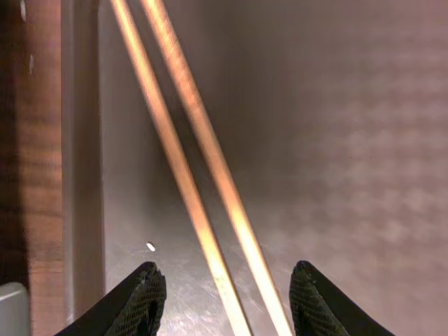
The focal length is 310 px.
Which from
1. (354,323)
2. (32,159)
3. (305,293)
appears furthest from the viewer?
(32,159)

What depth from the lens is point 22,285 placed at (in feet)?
0.480

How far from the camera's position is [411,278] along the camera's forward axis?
179 millimetres

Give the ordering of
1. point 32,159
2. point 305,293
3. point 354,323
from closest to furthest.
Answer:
point 354,323
point 305,293
point 32,159

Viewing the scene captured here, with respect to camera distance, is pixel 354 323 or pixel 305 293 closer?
pixel 354 323

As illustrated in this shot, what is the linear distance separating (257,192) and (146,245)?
0.213 ft

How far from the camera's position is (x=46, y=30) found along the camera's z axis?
161 mm

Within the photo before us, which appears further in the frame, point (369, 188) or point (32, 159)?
point (369, 188)

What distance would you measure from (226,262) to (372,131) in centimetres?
11.4

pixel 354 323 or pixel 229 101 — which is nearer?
pixel 354 323

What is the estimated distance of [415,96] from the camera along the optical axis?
0.189m

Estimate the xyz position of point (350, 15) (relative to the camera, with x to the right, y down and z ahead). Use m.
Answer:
(0.077, -0.092, 0.188)

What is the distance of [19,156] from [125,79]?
2.59 inches

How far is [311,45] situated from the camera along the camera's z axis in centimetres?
18.2

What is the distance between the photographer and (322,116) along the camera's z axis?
0.180m

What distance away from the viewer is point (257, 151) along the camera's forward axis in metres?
0.172

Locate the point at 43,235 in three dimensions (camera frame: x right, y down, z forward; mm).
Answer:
(-90, 34, 153)

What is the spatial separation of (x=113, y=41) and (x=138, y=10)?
0.88 inches

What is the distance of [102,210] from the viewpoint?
6.22 inches

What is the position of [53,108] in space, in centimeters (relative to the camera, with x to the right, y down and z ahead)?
(-8.7, -3.1, 15.8)

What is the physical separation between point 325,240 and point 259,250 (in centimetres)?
3.8

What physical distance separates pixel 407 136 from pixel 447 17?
8.4cm

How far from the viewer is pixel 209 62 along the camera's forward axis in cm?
17.3
